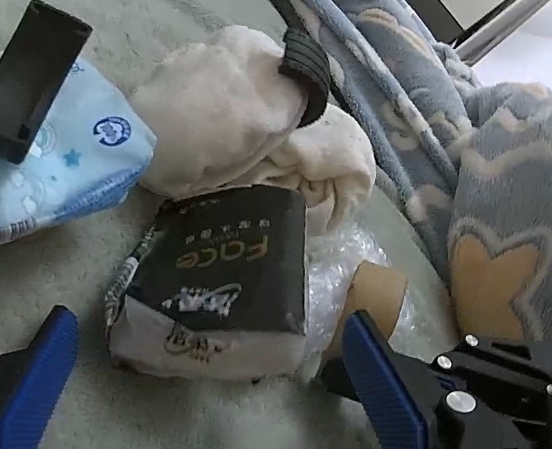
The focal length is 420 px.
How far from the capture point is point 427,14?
1792 millimetres

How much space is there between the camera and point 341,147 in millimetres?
185

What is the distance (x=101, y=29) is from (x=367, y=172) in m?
0.15

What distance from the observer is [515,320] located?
26.6 cm

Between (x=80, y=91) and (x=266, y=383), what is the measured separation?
0.402 ft

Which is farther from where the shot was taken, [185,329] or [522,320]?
[522,320]

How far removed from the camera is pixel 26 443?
0.212 feet

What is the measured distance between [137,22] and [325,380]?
21.2 centimetres

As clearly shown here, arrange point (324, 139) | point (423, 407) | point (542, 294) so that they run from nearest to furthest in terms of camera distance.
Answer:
1. point (423, 407)
2. point (324, 139)
3. point (542, 294)

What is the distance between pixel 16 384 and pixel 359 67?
39.2cm

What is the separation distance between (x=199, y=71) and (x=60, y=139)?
63 millimetres

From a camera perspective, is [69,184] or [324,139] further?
[324,139]

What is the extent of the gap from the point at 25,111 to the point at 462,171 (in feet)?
1.08

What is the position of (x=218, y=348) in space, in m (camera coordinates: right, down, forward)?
(-0.013, 0.030, 0.100)

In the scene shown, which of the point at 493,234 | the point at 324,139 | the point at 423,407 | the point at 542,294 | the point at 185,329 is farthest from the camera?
the point at 493,234

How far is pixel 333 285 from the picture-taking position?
0.17 meters

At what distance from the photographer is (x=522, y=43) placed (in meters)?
1.99

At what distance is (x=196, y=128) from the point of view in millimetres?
137

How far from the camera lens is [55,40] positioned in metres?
0.10

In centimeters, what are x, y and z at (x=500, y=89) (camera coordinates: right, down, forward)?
(25.2, -14.1, 40.2)

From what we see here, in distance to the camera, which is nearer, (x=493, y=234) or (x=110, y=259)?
(x=110, y=259)

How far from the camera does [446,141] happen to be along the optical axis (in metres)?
0.37

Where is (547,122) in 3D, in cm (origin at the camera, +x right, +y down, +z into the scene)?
(23.9, -8.2, 30.3)
